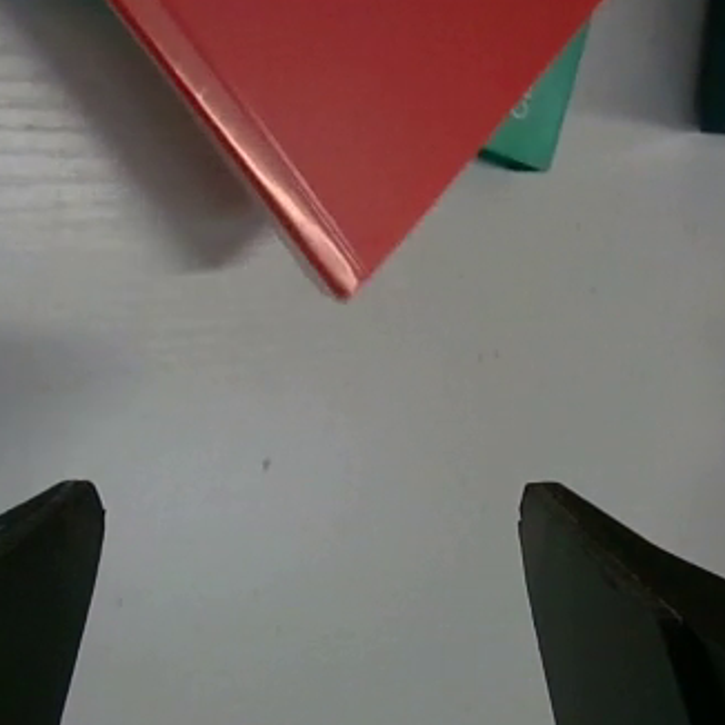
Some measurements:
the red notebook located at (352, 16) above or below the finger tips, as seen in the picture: above
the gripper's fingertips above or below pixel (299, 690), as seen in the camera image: above
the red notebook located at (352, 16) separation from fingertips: 10.4 cm
